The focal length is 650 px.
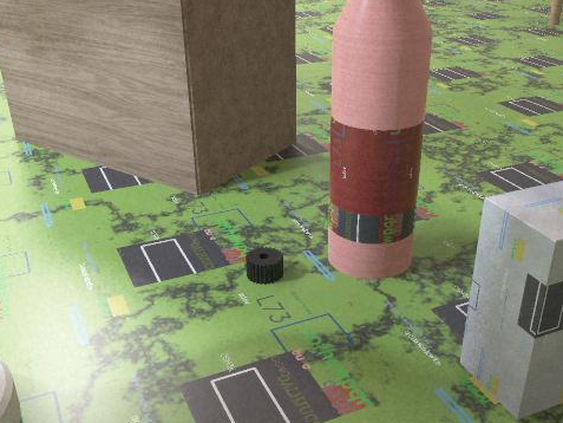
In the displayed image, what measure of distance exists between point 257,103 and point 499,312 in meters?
0.505

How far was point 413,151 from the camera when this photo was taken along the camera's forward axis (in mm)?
594

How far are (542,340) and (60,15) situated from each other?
0.694 m

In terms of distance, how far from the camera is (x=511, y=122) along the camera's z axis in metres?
1.060

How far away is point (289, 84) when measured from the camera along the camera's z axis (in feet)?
3.055

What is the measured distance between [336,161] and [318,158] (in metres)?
0.316

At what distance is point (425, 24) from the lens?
1.817 feet

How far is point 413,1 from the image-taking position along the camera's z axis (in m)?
0.546

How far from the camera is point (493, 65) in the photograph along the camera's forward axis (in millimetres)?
1388

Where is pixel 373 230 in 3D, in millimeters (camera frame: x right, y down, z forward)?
(88, 19, 618)

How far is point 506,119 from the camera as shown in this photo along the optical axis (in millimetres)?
1070

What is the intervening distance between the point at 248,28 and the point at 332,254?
12.97 inches

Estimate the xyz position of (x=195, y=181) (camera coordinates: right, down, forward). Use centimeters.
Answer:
(-10.7, -3.7, 81.6)

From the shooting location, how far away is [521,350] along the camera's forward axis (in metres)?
0.448

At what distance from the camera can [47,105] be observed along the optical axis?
3.046 feet

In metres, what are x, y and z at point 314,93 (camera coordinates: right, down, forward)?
(0.061, -0.216, 1.209)
